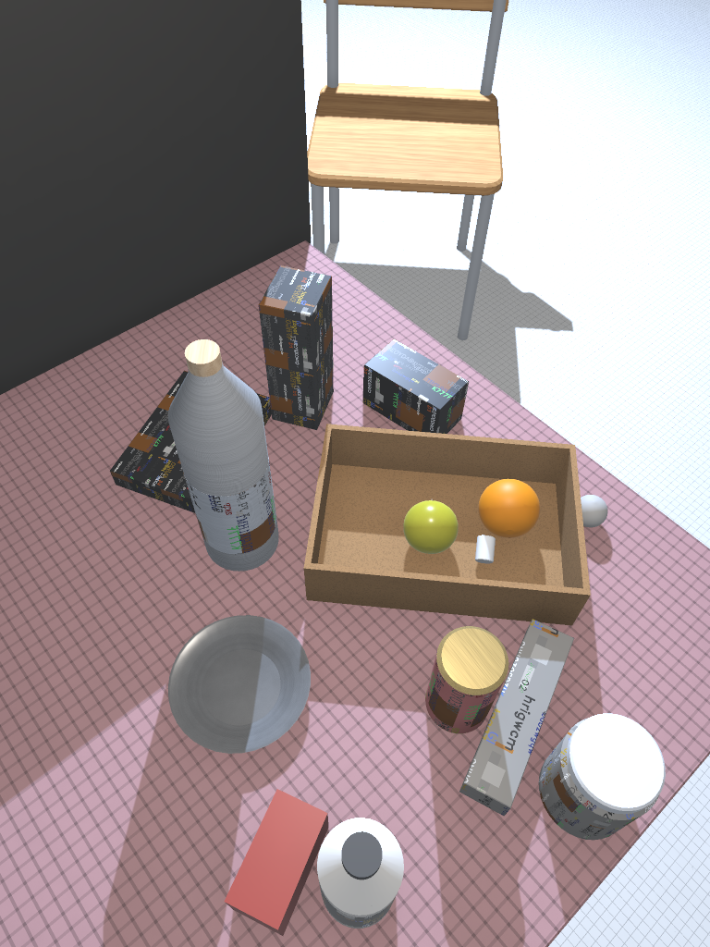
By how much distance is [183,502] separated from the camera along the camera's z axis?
35.01 inches

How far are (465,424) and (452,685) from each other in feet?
1.398

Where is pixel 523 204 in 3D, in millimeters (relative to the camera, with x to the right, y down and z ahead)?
(535, -852, 2321)

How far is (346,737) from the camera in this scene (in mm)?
744

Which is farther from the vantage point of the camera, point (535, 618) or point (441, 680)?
point (535, 618)

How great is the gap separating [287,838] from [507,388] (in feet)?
4.604

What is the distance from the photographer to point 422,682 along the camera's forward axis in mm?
779

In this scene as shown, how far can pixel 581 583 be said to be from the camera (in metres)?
0.774

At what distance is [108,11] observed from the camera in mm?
793

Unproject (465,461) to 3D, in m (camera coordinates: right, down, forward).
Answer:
(0.138, -0.016, 0.911)

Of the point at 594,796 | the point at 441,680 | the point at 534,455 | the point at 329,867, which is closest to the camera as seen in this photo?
the point at 329,867

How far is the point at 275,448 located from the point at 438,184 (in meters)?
0.908

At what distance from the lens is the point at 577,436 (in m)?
1.763

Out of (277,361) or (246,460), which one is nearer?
(246,460)

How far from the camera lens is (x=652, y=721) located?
29.81 inches

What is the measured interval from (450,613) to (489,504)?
0.132 metres

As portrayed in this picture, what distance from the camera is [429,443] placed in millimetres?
891

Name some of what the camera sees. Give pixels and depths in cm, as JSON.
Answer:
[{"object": "block", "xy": [278, 862], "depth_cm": 62.0}, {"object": "box", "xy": [517, 719], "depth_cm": 72.1}]
